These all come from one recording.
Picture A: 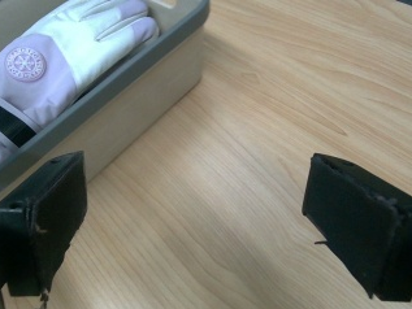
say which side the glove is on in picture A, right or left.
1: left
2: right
1
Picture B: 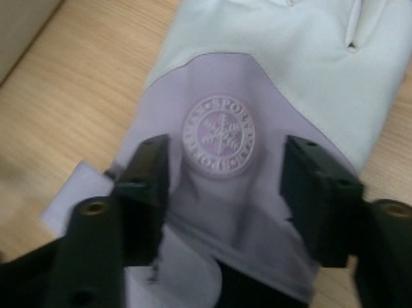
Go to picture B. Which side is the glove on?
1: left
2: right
2
